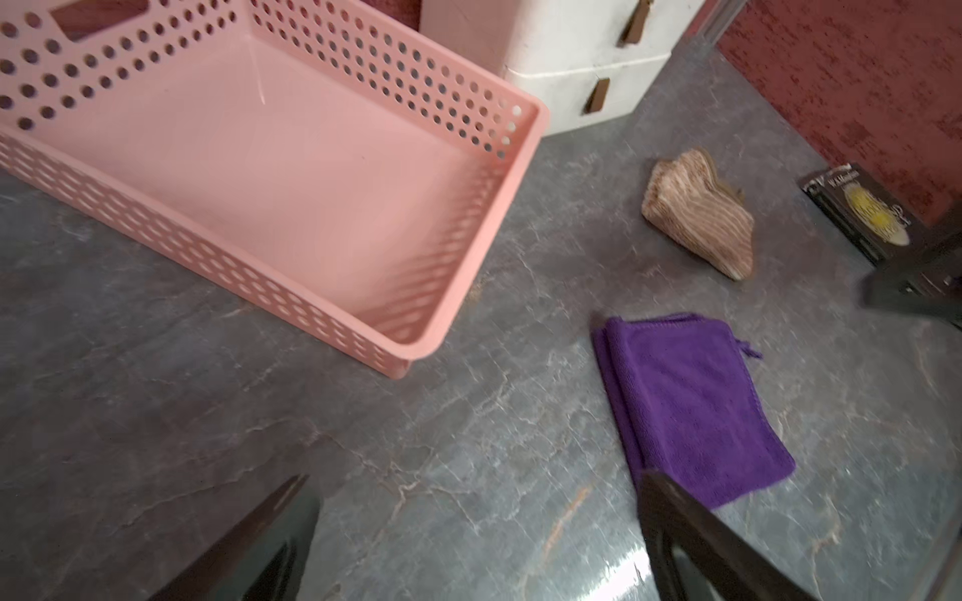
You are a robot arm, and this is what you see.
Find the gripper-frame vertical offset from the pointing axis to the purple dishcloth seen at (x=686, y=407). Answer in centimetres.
It's 12.5 cm down.
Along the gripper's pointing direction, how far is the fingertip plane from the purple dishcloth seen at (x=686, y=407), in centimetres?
That'd be 15.9 cm.
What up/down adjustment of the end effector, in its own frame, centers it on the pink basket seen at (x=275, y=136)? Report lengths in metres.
Move the gripper 0.072 m up.
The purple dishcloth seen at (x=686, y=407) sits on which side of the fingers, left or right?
The purple dishcloth seen at (x=686, y=407)? right.
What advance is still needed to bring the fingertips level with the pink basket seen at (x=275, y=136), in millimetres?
277 mm or so.
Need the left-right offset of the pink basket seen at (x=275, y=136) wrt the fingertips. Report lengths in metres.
That's 0.186 m left.
